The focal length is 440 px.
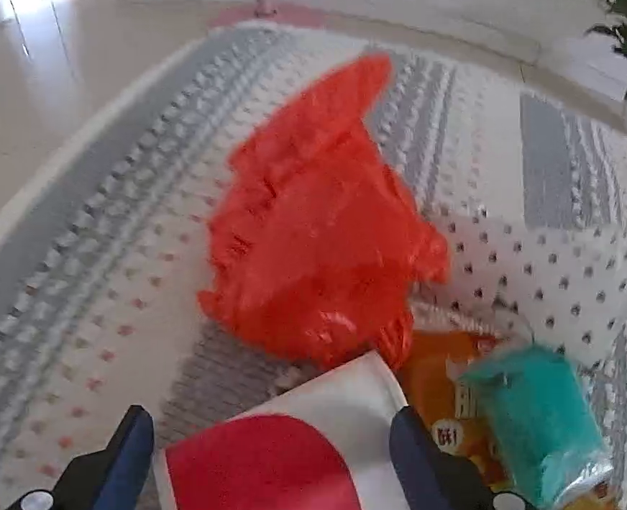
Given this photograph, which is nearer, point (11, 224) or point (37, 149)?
point (11, 224)

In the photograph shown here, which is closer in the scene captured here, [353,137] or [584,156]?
[353,137]

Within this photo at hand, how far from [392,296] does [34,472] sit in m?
0.137

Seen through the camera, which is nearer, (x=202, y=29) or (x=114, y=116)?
(x=114, y=116)

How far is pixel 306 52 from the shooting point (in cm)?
29.7

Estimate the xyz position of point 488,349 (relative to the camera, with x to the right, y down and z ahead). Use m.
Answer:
(0.066, 0.034, 0.155)

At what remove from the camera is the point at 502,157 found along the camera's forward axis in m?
0.236

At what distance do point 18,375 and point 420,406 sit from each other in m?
0.152

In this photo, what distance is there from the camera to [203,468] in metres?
0.098

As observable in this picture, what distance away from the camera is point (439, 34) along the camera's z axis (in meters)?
1.295

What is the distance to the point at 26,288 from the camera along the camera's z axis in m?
0.166

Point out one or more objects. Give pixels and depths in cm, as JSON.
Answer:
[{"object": "orange plastic bag", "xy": [313, 221], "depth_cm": 13.8}, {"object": "orange snack wrapper", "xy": [449, 408], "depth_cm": 14.2}, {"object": "teal packet", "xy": [539, 430], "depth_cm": 11.4}]

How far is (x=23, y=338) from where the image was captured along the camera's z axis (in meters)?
0.151

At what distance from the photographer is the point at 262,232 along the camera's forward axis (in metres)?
0.145

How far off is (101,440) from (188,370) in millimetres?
40

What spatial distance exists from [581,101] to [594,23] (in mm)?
274

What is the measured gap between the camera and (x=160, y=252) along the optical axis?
0.180 meters

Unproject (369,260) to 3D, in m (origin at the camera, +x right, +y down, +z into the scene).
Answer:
(0.016, 0.002, 0.128)
